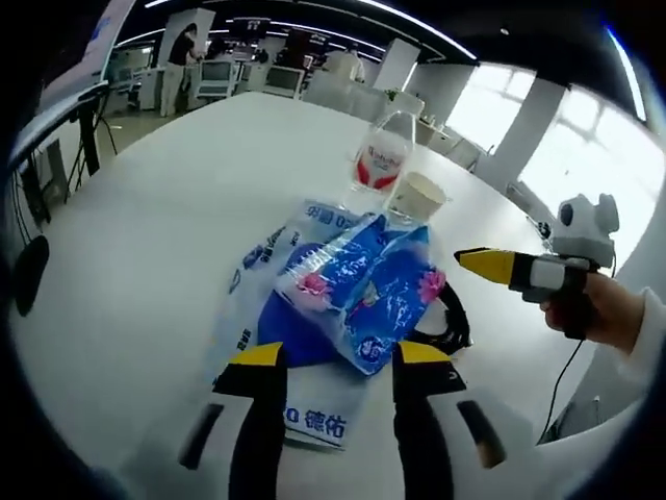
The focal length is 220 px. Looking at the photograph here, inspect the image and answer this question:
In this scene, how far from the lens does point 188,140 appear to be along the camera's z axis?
1.014 ft

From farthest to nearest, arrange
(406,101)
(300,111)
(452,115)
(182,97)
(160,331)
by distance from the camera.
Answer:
(452,115)
(182,97)
(300,111)
(406,101)
(160,331)

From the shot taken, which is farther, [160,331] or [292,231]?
[292,231]

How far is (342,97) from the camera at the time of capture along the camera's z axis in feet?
3.199

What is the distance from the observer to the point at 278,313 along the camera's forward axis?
0.152 metres

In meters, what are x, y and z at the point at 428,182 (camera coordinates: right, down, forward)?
(0.121, -0.089, 0.276)

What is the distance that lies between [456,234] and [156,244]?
18.38 inches

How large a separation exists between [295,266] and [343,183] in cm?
22.5

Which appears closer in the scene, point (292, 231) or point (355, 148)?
point (292, 231)

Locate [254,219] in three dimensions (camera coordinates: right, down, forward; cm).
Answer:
(-9.6, -3.2, 23.1)

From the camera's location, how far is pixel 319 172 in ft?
1.174

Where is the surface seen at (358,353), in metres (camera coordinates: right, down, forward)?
(0.013, 0.073, 0.139)

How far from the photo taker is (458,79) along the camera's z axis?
126.46 inches

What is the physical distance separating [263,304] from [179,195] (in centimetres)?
18.6

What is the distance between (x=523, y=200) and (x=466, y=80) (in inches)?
127.18

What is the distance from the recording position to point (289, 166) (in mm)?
342

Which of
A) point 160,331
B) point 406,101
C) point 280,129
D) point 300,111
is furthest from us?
point 300,111

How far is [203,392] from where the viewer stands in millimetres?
102

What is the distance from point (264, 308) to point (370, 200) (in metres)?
0.168

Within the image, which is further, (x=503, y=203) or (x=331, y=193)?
(x=503, y=203)

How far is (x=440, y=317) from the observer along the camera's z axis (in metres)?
0.221

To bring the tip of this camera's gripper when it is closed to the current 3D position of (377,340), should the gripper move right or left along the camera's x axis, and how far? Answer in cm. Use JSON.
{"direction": "right", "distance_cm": 3.0}

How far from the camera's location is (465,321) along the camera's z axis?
0.201 metres

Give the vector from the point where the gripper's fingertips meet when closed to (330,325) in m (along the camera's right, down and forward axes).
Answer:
(-0.004, 0.002, 0.016)

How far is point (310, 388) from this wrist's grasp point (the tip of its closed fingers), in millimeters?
49

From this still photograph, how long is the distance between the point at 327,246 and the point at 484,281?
288mm

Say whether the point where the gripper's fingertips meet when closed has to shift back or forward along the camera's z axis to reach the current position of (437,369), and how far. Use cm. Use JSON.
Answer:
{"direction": "back", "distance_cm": 4.3}
